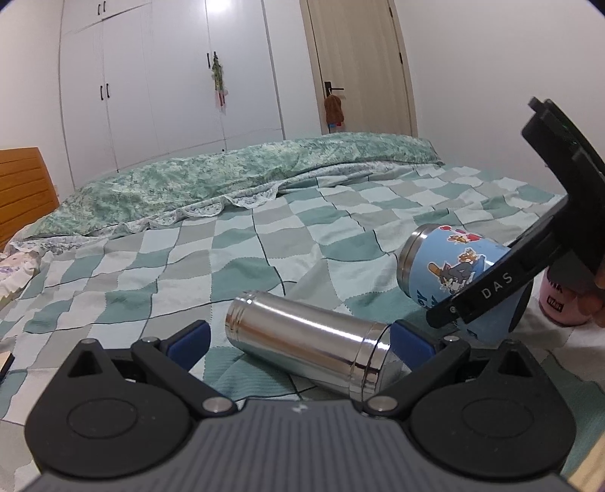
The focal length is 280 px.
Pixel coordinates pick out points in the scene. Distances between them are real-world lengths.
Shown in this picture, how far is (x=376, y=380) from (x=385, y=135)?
122.9cm

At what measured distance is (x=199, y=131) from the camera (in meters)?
1.856

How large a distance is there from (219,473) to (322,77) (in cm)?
238.7

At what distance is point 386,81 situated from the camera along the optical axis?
6.812 ft

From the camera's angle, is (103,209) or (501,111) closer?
(103,209)

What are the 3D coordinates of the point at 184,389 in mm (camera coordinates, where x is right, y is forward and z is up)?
(-32, 66, -37)

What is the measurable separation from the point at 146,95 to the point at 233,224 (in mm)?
1749

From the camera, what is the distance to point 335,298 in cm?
32.9

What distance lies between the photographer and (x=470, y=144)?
5.854 feet

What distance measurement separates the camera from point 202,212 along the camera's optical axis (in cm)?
80.0

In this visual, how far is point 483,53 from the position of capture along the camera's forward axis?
1291 mm

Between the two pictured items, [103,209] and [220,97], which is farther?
[220,97]

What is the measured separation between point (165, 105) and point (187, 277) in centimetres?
186.9

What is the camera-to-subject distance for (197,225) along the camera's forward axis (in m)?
0.723

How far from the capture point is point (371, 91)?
2.078 metres

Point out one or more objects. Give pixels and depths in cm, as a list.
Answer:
- flask [306, 341]: 20.3 cm

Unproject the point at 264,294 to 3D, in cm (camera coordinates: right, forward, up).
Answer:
(-3.5, 26.9, -4.0)

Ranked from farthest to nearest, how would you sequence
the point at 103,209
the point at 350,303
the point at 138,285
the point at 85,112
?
the point at 85,112 > the point at 103,209 > the point at 138,285 > the point at 350,303
